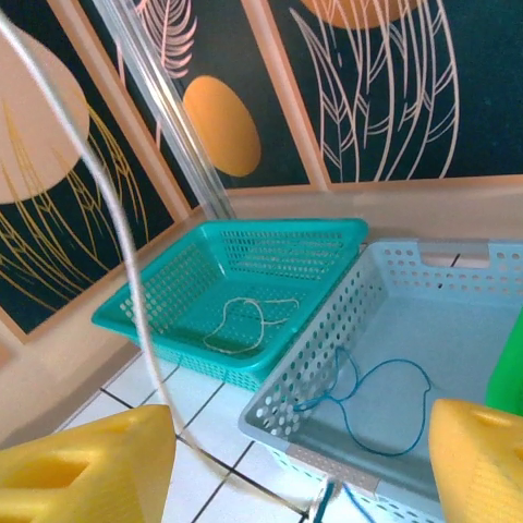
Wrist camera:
Estimate how far the perforated light-blue plastic basket seen at x=301, y=371 sits to the left or right of the gripper tips. Answer in mm. Roughly is fine. Answer: Best guess: 9 mm to the right.
